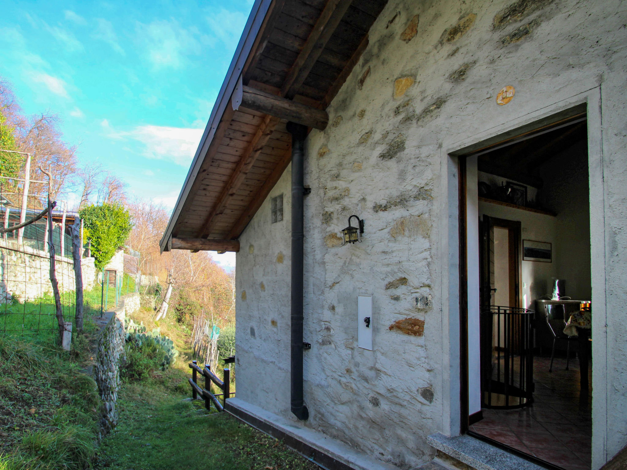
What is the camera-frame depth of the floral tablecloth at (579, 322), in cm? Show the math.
Opposite edges: (564, 327), (591, 327)
True size across the view ≈ 24.7 cm
Size in the image = 591 - 564 = 27 px
Focal length ≈ 370 px
Depth = focal length * true size / size in the image = 370 * 24.7 / 27 = 338.5 cm
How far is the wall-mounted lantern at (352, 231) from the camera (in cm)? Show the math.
Opposite edges: (353, 214), (353, 243)
True size across the view ≈ 25.0 cm
Size in the image = 243 - 214 = 29 px
Depth = focal length * true size / size in the image = 370 * 25.0 / 29 = 319.0 cm
